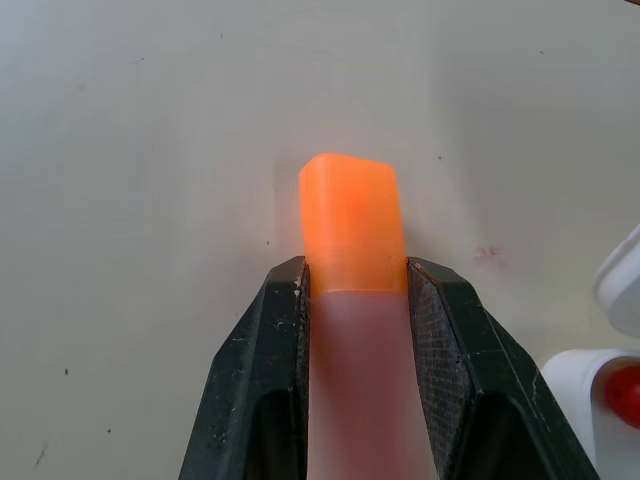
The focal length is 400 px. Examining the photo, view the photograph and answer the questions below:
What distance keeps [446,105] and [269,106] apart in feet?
0.199

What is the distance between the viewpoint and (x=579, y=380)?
99 millimetres

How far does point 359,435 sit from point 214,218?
63 millimetres

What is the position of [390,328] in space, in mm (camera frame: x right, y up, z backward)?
(17, -21, -94)

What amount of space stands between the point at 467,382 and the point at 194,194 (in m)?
0.080

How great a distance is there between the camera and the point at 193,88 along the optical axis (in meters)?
0.116

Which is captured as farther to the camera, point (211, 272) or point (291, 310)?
point (211, 272)

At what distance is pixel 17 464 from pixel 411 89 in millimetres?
144

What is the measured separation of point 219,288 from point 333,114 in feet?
0.199

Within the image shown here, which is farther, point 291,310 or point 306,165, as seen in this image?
point 306,165

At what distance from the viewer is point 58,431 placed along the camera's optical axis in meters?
0.084

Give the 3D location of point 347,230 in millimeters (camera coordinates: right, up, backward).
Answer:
(7, 3, -98)

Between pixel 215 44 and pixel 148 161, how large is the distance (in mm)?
45

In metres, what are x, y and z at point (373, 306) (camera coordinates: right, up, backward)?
(0.013, -0.015, -0.093)

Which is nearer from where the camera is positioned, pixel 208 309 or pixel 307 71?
pixel 208 309

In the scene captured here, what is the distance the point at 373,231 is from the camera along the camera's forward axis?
0.100 meters

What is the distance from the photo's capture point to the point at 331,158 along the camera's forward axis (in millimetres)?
108

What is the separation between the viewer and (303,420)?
0.215ft

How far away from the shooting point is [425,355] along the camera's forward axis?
3.32 inches

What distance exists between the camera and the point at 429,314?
82 mm

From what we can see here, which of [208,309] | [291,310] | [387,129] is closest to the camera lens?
[291,310]

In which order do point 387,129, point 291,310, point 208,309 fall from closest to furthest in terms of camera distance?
point 291,310, point 208,309, point 387,129

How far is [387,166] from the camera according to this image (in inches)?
4.40
